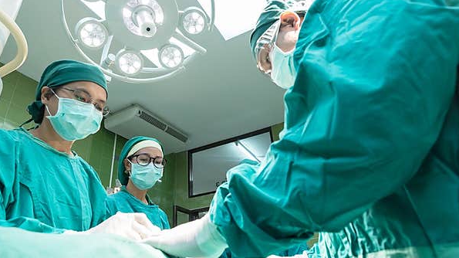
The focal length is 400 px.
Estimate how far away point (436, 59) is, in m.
0.590
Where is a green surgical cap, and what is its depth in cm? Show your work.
Pixel: (63, 78)
Opposite edges: (27, 106), (94, 65)
Span in pixels = sqrt((94 - 27)^2 + (106 - 65)^2) = 79 px
Real span: about 27.1 cm
Depth = focal length * real span / span in pixels = 400 * 27.1 / 79 = 137.2 cm
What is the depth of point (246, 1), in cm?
202.2
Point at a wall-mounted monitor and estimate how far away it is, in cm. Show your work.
Pixel: (224, 159)
Opposite edges: (189, 179), (271, 132)
Span in pixels = sqrt((271 - 189)^2 + (179 - 132)^2) = 95 px
Real span: about 91.6 cm
Depth = focal length * real span / span in pixels = 400 * 91.6 / 95 = 385.7 cm
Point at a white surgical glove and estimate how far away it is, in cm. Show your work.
Pixel: (123, 226)
Opposite edges: (63, 232), (160, 229)
Span in pixels = sqrt((160 - 63)^2 + (232 - 229)^2) = 97 px
Real span: about 22.4 cm
Depth = focal length * real span / span in pixels = 400 * 22.4 / 97 = 92.4 cm
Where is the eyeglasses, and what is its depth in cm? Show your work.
Pixel: (268, 45)
Opposite edges: (258, 67), (296, 11)
Span in pixels = sqrt((296 - 258)^2 + (67 - 11)^2) = 68 px
Real span: about 17.9 cm
Depth = focal length * real span / span in pixels = 400 * 17.9 / 68 = 105.3 cm
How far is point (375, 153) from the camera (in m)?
0.585
